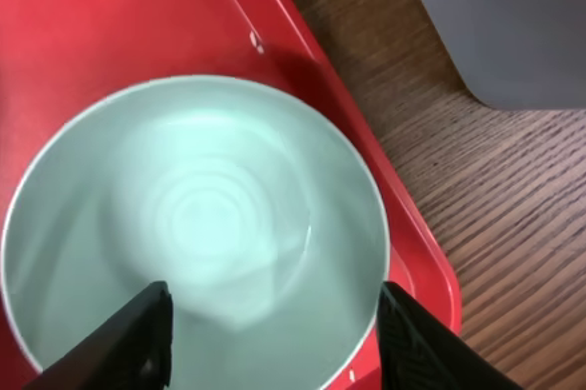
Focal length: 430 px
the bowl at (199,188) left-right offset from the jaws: left: 29 mm
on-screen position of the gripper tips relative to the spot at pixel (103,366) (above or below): above
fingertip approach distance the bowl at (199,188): 72 mm
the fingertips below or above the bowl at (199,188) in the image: below
